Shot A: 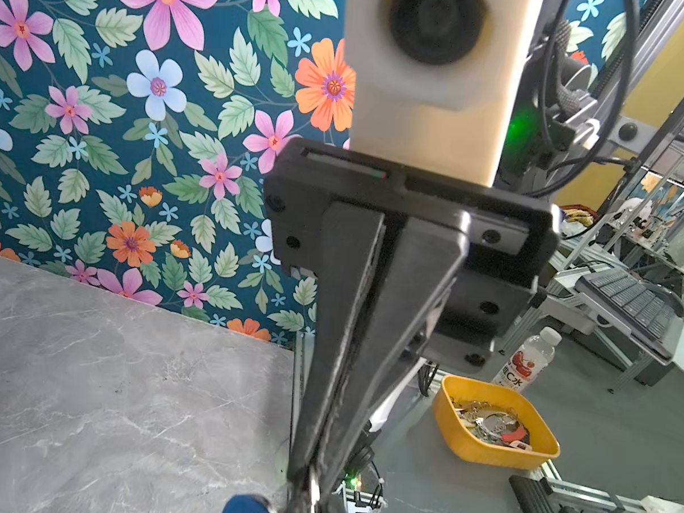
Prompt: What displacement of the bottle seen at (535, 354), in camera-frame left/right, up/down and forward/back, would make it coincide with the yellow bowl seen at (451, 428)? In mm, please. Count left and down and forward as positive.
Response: (242, 109, -149)

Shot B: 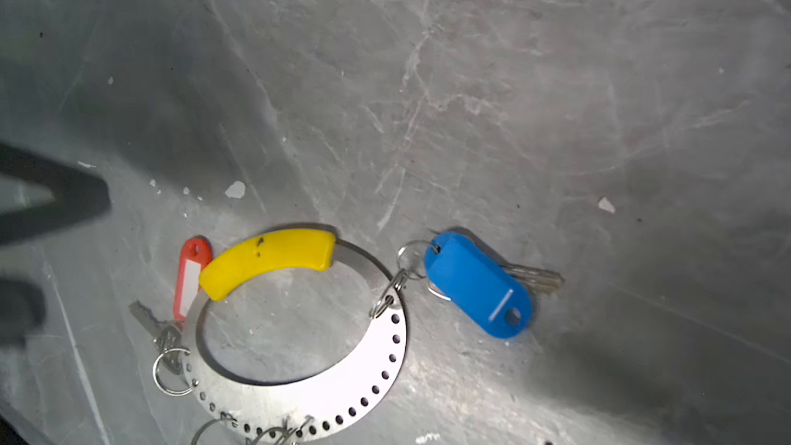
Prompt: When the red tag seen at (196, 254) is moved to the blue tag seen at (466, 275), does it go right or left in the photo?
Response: right

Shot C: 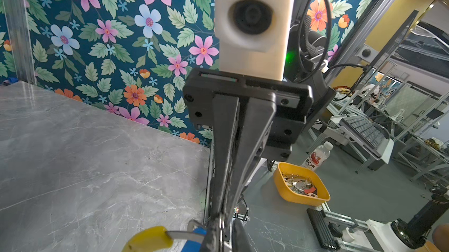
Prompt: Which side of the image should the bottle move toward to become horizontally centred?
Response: left

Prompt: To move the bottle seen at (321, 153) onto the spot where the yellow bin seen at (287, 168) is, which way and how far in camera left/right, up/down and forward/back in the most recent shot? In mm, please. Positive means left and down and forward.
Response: (184, 61, -53)

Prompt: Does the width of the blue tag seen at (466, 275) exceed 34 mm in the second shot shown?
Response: No

